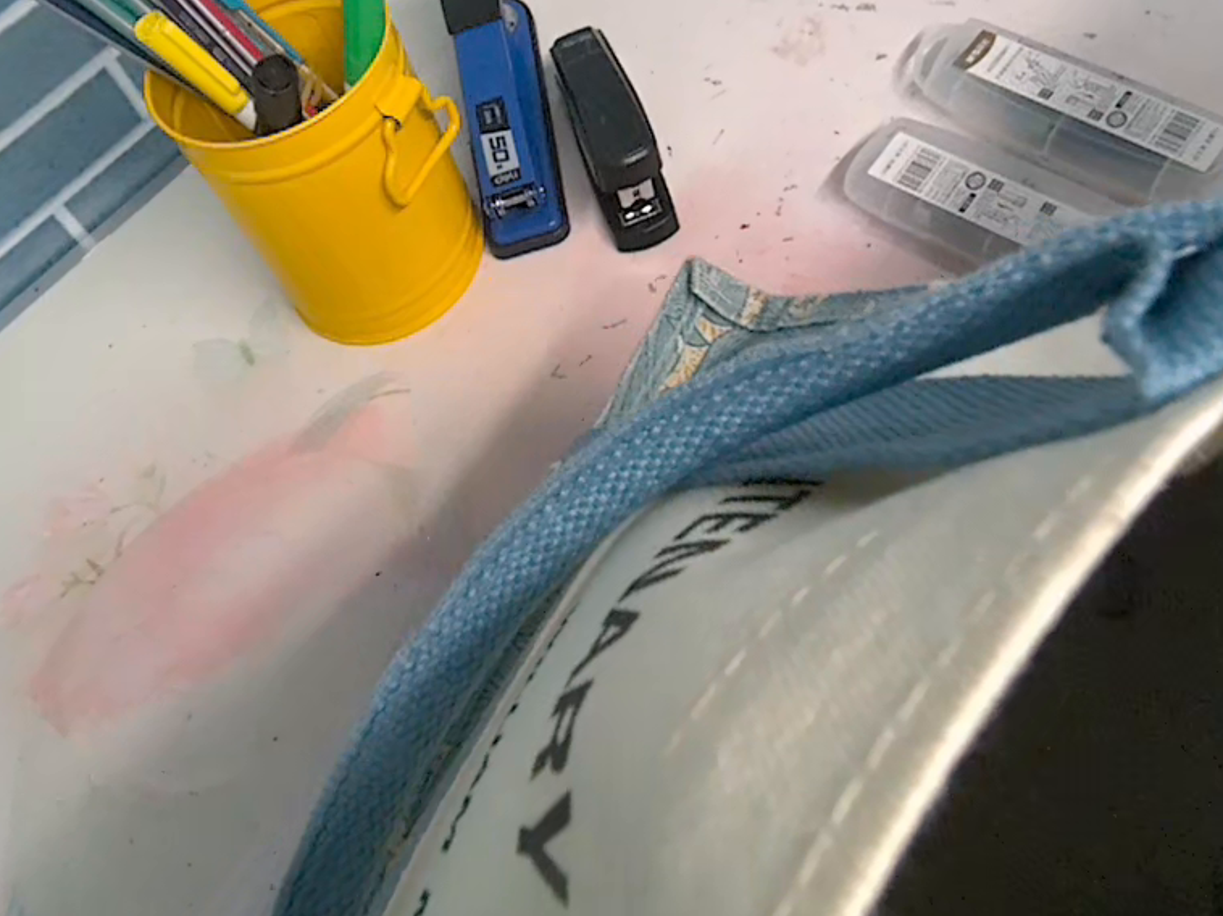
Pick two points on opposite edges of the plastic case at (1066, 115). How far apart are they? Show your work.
Physical span: about 14.2 cm
Opposite edges: (908, 50), (1211, 175)
Apparent span = sqrt((1211 - 908)^2 + (175 - 50)^2) = 328 px
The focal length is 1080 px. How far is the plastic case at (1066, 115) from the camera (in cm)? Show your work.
Depth = focal length * physical span / apparent span = 1080 * 14.2 / 328 = 46.8 cm
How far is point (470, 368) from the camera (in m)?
0.458
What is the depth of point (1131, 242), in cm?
10.1
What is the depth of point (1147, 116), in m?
0.453
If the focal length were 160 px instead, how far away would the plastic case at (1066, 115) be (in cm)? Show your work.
Depth = focal length * physical span / apparent span = 160 * 14.2 / 328 = 6.9 cm
